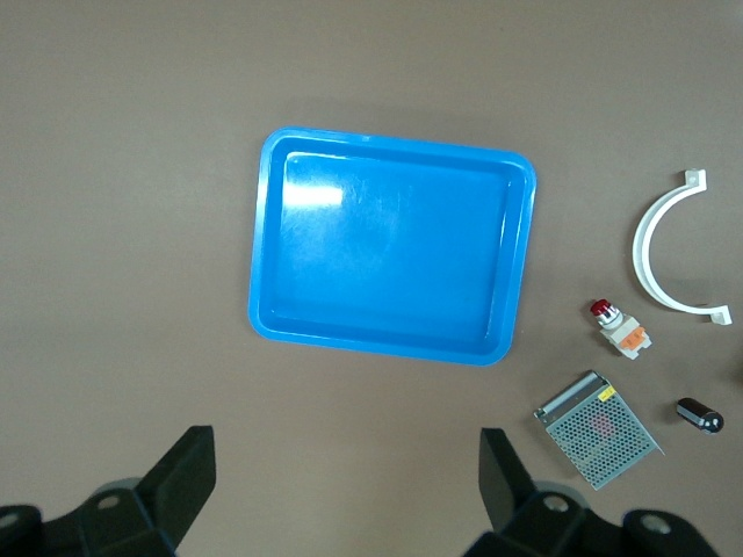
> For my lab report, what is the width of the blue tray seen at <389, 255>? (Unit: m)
0.334 metres
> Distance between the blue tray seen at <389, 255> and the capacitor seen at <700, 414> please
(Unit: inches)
17.2 inches
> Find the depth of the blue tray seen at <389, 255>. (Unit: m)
0.583 metres
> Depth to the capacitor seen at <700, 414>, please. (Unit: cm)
55.6 centimetres
